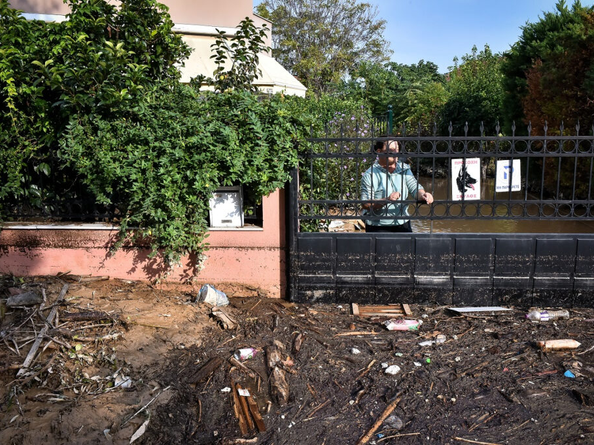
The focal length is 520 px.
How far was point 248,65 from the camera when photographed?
6.35 meters

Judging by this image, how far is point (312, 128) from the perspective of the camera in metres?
5.27

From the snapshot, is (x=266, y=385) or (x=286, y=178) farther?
(x=286, y=178)

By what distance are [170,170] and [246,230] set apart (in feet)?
3.24

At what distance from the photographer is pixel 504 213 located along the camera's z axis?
1133 centimetres

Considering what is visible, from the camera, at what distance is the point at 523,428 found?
132 inches

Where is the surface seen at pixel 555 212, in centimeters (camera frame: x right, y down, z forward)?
(254, -10, 514)

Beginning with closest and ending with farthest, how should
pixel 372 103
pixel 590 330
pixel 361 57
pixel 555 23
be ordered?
pixel 590 330 → pixel 555 23 → pixel 372 103 → pixel 361 57

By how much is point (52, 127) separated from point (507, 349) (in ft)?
16.2

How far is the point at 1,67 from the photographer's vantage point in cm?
517

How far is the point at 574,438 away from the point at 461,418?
0.67 metres

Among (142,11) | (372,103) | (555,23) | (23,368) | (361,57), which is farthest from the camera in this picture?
(361,57)

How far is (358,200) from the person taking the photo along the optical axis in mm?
5255

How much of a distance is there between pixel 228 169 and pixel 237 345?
5.61ft

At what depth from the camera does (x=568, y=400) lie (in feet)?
12.0

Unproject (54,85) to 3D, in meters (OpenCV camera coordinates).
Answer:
(-2.36, -1.34, 5.10)

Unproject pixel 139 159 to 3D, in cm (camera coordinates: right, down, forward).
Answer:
(-150, -60, 498)

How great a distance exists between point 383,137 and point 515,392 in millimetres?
2626

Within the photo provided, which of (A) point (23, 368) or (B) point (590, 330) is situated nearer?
(A) point (23, 368)

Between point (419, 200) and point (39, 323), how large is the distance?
3.62 m

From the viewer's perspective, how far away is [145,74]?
19.2 ft

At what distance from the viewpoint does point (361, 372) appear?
13.6 ft

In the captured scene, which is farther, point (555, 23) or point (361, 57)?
point (361, 57)
